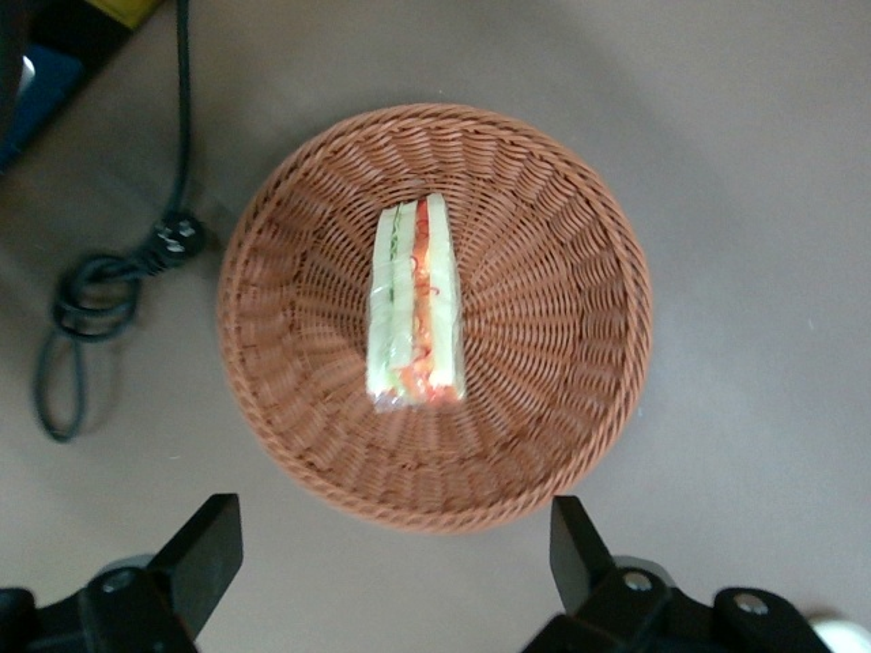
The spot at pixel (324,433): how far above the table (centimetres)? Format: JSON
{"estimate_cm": 2.6}

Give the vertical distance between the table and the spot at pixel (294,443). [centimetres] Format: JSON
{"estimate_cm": 4.3}

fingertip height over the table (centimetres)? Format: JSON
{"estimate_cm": 25.1}

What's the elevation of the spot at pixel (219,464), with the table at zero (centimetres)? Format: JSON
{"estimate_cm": 0.0}

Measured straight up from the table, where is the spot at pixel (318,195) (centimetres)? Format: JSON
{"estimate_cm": 2.9}

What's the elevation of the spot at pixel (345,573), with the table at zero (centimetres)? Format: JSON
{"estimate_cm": 0.0}

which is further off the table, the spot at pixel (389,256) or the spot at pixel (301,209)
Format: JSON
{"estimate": "spot at pixel (389,256)"}

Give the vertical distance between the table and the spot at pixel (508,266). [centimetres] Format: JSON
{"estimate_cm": 1.8}

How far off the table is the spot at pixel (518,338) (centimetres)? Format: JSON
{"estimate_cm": 1.8}

